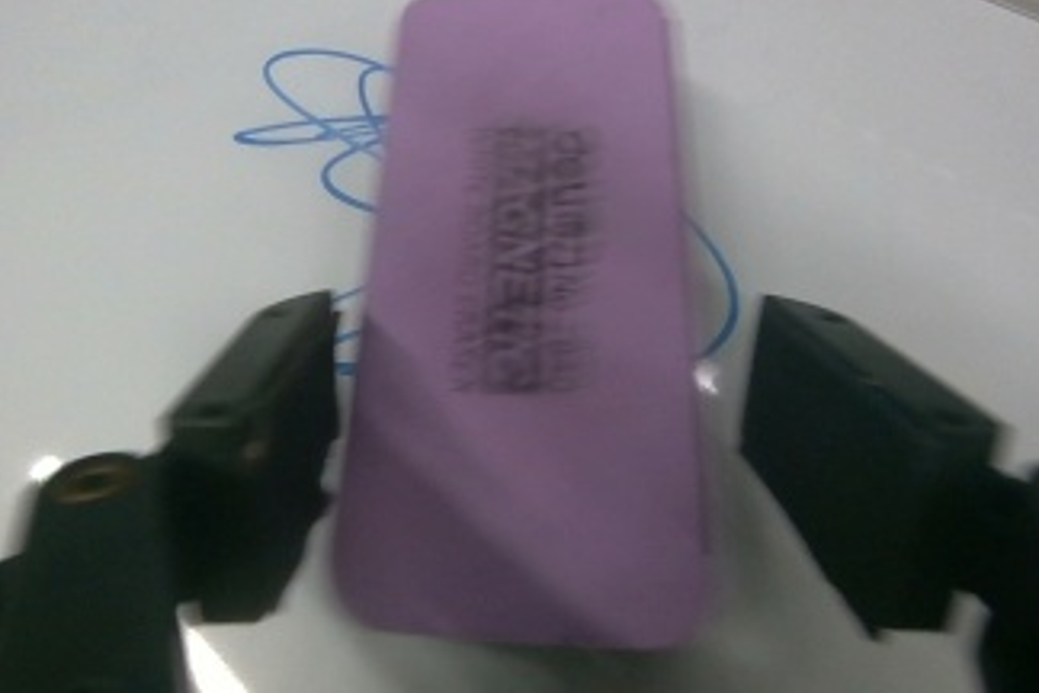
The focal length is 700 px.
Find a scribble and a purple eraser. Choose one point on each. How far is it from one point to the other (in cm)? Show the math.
Scribble: at (347, 133), depth: about 15.8 cm
Purple eraser: at (524, 505), depth: about 8.4 cm
Offset in the image plane: about 7.2 cm
Depth offset = 15.8 - 8.4 = 7.4 cm
Total distance = sqrt(offset in the image plane^2 + depth offset^2) = sqrt(7.2^2 + 7.4^2) = 10.3 cm
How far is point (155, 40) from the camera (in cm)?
17.6
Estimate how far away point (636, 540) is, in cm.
8.5
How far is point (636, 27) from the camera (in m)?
0.107
